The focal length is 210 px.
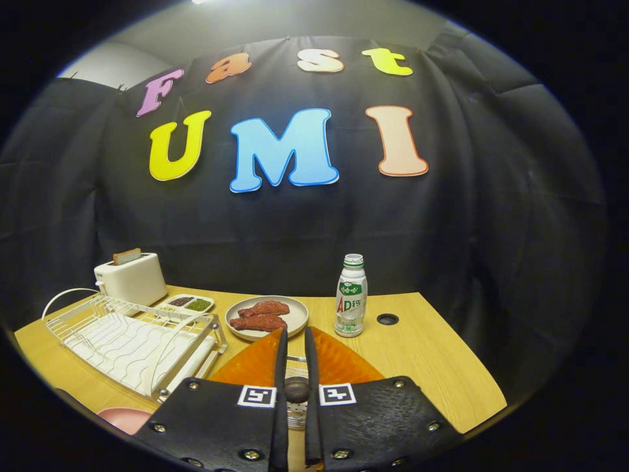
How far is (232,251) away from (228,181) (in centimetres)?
25.6

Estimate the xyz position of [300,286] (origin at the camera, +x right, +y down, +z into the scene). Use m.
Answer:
(-0.042, 0.177, 0.643)

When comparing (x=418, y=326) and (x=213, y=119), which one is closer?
(x=418, y=326)

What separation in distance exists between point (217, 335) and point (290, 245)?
356 mm

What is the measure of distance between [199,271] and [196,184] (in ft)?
1.115

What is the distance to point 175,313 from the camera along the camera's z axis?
339mm

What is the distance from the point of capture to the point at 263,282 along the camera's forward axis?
25.54 inches

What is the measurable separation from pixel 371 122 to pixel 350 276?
1.765 ft

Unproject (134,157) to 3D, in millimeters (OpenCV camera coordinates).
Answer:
(-751, -400, 610)

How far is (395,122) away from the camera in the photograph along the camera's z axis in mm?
559

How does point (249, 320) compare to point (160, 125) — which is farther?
point (160, 125)

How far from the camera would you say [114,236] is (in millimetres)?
647

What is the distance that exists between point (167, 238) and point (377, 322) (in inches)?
29.05

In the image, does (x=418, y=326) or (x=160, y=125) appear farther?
(x=160, y=125)

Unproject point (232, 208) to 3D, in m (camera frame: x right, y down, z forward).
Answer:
(-0.253, -0.099, 0.626)

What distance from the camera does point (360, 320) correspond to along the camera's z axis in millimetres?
391

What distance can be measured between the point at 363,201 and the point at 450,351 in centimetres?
49.1

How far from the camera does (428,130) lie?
553 mm

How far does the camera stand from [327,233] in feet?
2.032

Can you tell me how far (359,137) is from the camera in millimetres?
575

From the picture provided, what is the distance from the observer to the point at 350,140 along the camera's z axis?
57.8 cm
